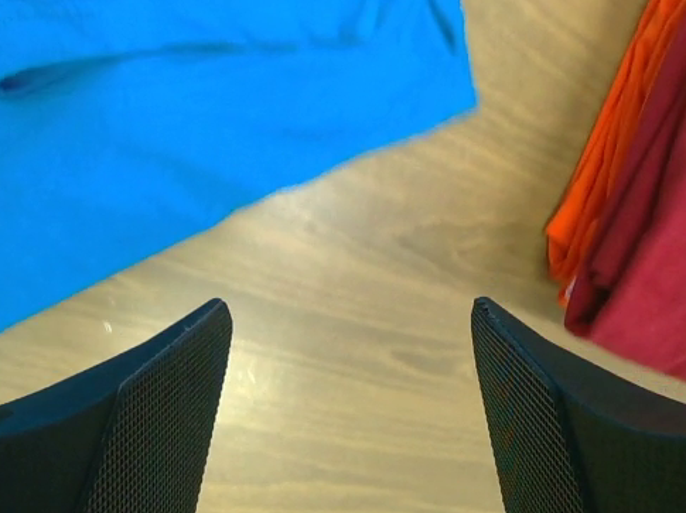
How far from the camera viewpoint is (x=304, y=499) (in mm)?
300

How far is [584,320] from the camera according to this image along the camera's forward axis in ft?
0.860

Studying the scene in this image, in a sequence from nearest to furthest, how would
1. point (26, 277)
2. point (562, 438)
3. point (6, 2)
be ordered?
point (562, 438), point (6, 2), point (26, 277)

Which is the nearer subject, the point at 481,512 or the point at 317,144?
the point at 317,144

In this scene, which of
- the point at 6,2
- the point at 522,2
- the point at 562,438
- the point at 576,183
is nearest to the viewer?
the point at 562,438

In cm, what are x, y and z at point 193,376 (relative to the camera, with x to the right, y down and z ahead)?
(-3.2, 2.5, 12.0)

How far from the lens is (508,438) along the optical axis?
110 millimetres

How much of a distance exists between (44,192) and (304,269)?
4.44 inches

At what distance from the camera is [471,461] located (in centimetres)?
34.4

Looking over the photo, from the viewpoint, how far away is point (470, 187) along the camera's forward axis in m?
0.294

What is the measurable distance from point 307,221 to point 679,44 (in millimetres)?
202

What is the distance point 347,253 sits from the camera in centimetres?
27.4

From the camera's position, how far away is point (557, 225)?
0.310 metres

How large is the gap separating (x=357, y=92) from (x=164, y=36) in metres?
0.086

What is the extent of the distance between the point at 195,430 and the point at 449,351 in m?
0.215

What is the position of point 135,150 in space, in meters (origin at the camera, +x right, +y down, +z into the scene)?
(-0.082, -0.042, 0.222)

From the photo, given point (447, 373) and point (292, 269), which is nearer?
point (292, 269)

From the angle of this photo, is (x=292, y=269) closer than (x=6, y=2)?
No

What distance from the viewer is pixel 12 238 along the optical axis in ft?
0.702

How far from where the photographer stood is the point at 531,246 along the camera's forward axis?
0.321 m

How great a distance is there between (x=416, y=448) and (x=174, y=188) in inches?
7.91

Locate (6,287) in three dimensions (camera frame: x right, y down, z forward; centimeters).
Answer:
(-12.9, 1.2, 21.7)
